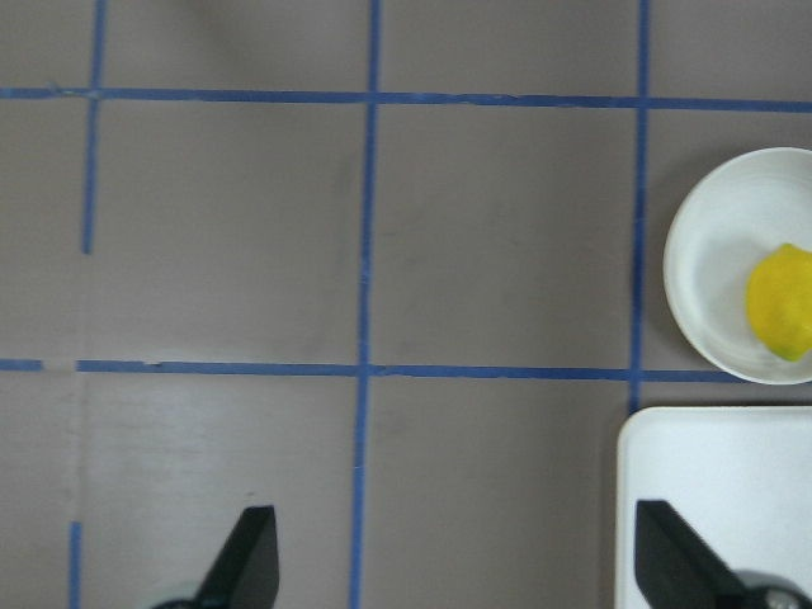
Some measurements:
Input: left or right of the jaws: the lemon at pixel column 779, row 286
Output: right
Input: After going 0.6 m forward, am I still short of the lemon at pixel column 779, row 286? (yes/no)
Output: no
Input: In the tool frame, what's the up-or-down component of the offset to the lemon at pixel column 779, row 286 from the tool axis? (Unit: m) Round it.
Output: up by 0.04
